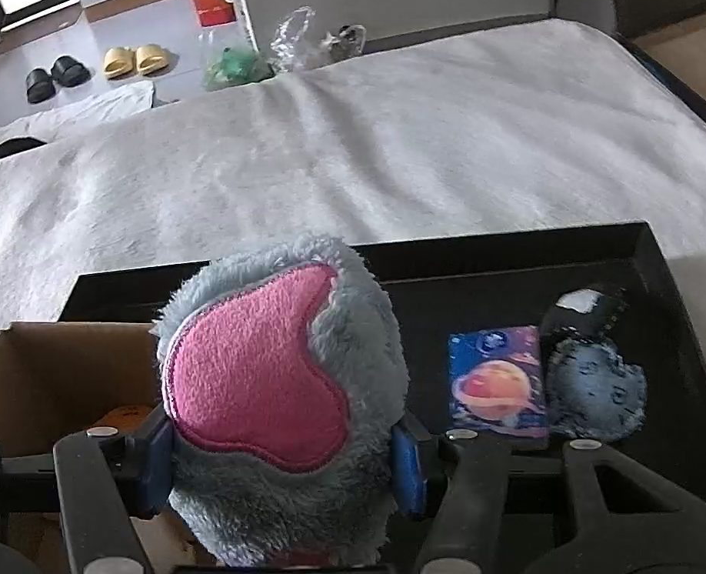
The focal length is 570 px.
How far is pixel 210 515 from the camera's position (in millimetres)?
109

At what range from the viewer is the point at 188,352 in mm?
115

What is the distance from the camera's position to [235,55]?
139.8 cm

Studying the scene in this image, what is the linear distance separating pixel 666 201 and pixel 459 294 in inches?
7.54

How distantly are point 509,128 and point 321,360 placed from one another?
1.388 feet

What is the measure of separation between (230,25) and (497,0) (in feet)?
3.11

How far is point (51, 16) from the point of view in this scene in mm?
2512

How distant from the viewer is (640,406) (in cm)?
27.6

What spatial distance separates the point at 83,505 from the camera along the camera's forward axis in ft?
0.22

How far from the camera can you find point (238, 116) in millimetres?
569

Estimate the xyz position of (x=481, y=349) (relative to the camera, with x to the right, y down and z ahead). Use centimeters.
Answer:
(7.1, 3.4, 30.7)

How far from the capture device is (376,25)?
1454mm

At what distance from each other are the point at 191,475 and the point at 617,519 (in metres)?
0.08

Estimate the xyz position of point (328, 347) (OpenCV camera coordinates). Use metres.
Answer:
(-0.005, 0.012, 0.115)

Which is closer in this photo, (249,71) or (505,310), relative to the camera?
(505,310)

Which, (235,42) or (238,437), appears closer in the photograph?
(238,437)

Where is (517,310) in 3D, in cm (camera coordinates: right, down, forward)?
(10.2, 1.5, 34.6)

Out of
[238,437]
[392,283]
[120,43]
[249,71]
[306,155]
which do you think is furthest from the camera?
[120,43]

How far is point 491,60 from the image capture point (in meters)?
0.56

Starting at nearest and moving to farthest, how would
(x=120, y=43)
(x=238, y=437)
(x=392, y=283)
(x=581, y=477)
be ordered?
(x=581, y=477) < (x=238, y=437) < (x=392, y=283) < (x=120, y=43)

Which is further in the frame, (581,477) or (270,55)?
(270,55)

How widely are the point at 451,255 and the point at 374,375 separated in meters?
0.25
